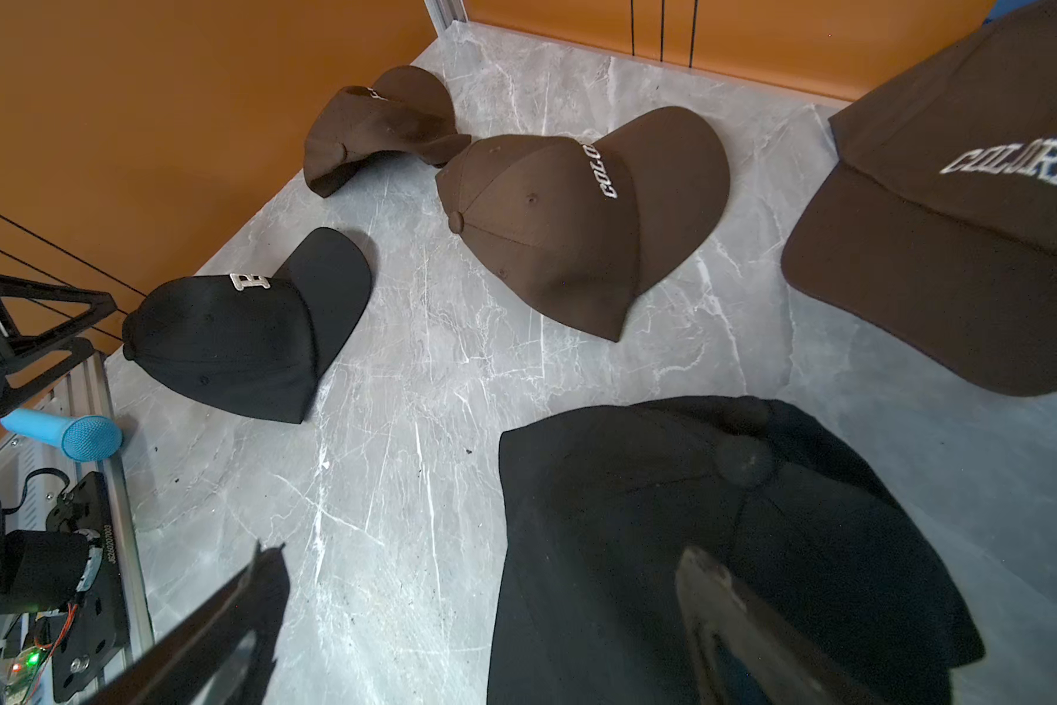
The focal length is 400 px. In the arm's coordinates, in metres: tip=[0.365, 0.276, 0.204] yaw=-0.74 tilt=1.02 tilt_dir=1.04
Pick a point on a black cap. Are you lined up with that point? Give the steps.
Black cap: pixel (236, 339)
Going straight down, the gripper lands at: (580, 582)
Offset right in the image ~ -0.310 m
Offset up in the image ~ 0.197 m
Image right, in the arm's axes = (cos(yaw), sin(yaw)) = (cos(-0.74), sin(-0.74)) = (0.738, -0.674)
Image up, in the arm's axes = (-sin(yaw), cos(yaw)) = (0.674, 0.738)
Move = offset right * image right + offset up * image up = -0.310 * (0.738, -0.674) + 0.197 * (0.674, 0.738) = (-0.096, 0.354) m
Goal = tip + move = (0.365, 0.276) + (-0.096, 0.354) = (0.269, 0.630) m
Length of the move = sqrt((-0.096)**2 + 0.354**2) = 0.367 m
Lined up (within 0.02 m)? 0.367 >= 0.02, so no
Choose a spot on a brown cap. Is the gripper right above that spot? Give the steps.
Brown cap: pixel (581, 221)
Going straight down, the gripper lands at: (580, 582)
Offset right in the image ~ 0.034 m
Offset up in the image ~ 0.207 m
Image right, in the arm's axes = (cos(yaw), sin(yaw)) = (cos(-0.74), sin(-0.74)) = (0.738, -0.674)
Image up, in the arm's axes = (-sin(yaw), cos(yaw)) = (0.674, 0.738)
Move = offset right * image right + offset up * image up = 0.034 * (0.738, -0.674) + 0.207 * (0.674, 0.738) = (0.165, 0.130) m
Goal = tip + move = (0.365, 0.276) + (0.165, 0.130) = (0.530, 0.406) m
Length of the move = sqrt(0.165**2 + 0.130**2) = 0.210 m
Lined up (within 0.02 m)? 0.210 >= 0.02, so no
